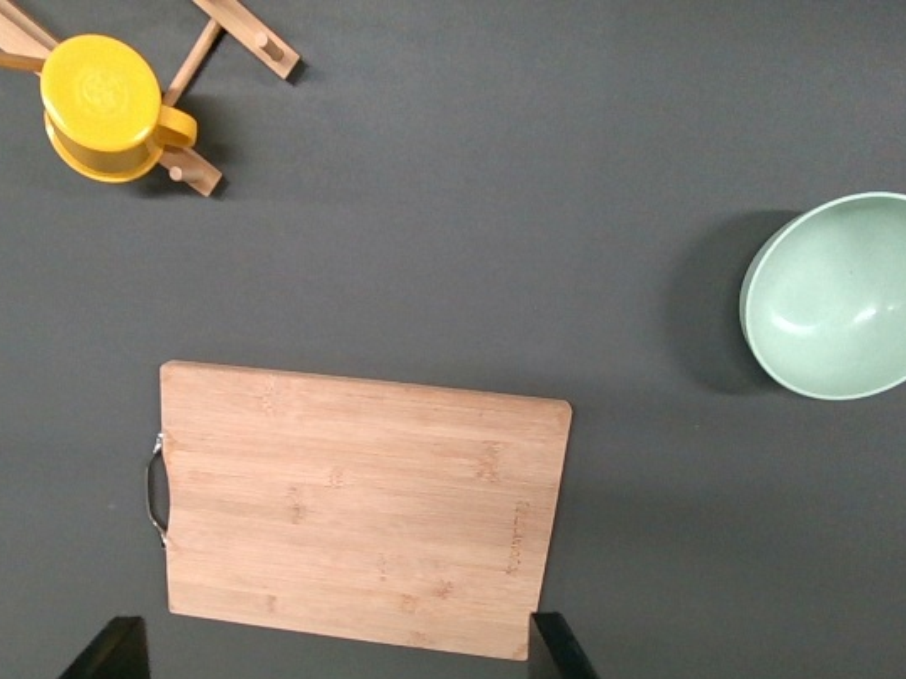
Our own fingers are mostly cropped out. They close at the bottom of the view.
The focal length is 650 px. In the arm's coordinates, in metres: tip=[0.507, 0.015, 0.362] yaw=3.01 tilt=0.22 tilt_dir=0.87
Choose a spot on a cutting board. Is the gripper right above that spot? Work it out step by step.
Cutting board: at (348, 508)
Spot straight below the gripper: (424, 362)
Gap right in the image ≈ -0.063 m
Gap up in the image ≈ -0.123 m
Image right, in the arm's axes = (cos(yaw), sin(yaw)) = (cos(3.01), sin(3.01)) = (-0.991, 0.131)
Image up, in the arm's axes = (-sin(yaw), cos(yaw)) = (-0.131, -0.991)
Move = gap right × image right + gap up × image up = -0.063 × (-0.991, 0.131) + (-0.123) × (-0.131, -0.991) = (0.079, 0.114) m
Goal = tip + move = (0.507, 0.015) + (0.079, 0.114) = (0.586, 0.129) m
Distance to move = √(0.079² + 0.114²) = 0.139 m
Lined up (within 0.02 m)? 0.139 ≥ 0.02, so no
